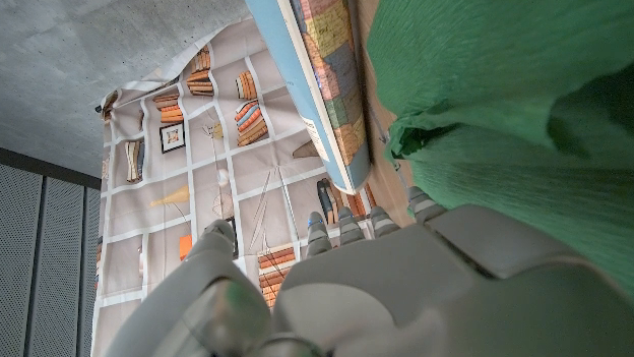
In this image, the depth of the paper @ column 501, row 116 is roughly 69 millimeters.
In this image, the depth of the surface at column 301, row 136 is roughly 721 millimeters.
In this image, the depth of the surface at column 399, row 17 is roughly 190 millimeters.
In this image, the depth of the surface at column 178, row 13 is roughly 854 millimeters.
In this image, the depth of the surface at column 187, row 39 is roughly 940 millimeters.
In this image, the depth of the surface at column 189, row 183 is roughly 732 millimeters.
Looking at the surface at column 491, row 122 and the surface at column 229, row 159, the camera sits closer to the surface at column 491, row 122.
